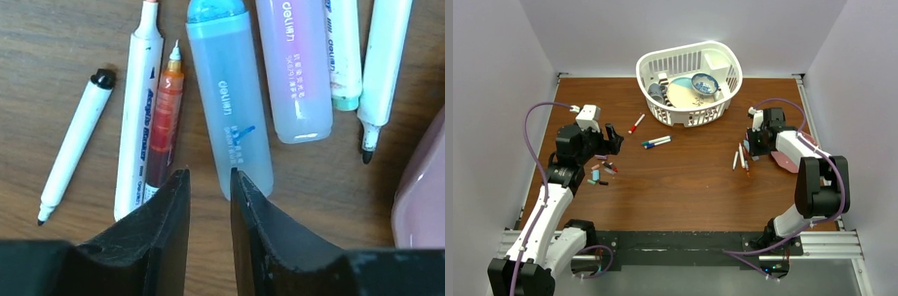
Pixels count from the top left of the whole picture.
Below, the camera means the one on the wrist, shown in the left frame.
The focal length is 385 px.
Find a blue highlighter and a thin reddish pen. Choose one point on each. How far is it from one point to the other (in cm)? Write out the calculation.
Blue highlighter: at (229, 87), depth ≈ 14.8 cm
Thin reddish pen: at (166, 121), depth ≈ 15.9 cm
Gap in the image plane ≈ 2.9 cm
Depth gap = 15.9 - 14.8 = 1.1 cm
Total distance = √(gap in the image plane² + depth gap²) = √(2.9² + 1.1²) = 3.1 cm
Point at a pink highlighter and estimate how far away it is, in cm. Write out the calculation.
Pixel: (287, 19)
Opposite edges: (258, 20), (323, 13)
Size in the image = √((323 - 258)² + (20 - 13)²) = 65 px
Physical size ≈ 2.3 cm
Depth = focal length × physical size / size in the image = 385 × 2.3 / 65 = 13.6 cm
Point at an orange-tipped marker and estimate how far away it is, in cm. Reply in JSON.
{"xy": [137, 116], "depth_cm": 15.8}
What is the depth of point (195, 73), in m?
0.161
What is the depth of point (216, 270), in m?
0.202
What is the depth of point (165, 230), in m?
0.087
